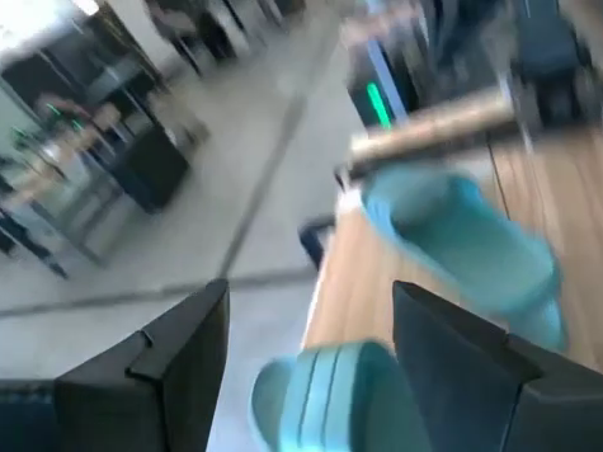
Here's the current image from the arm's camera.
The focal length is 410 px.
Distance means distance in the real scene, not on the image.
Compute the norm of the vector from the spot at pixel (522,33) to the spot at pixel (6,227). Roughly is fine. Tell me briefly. Around 395 centimeters, point to point.
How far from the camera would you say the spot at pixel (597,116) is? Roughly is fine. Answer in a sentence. I'd estimate 67 centimeters.
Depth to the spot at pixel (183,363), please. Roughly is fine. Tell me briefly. 7 centimeters, roughly.
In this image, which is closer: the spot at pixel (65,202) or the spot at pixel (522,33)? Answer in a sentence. It's the spot at pixel (522,33).
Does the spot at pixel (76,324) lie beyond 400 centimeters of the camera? no
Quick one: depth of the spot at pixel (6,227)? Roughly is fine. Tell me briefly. 336 centimeters from the camera.
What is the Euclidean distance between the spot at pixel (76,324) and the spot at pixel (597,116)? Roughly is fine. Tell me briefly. Approximately 322 centimeters.
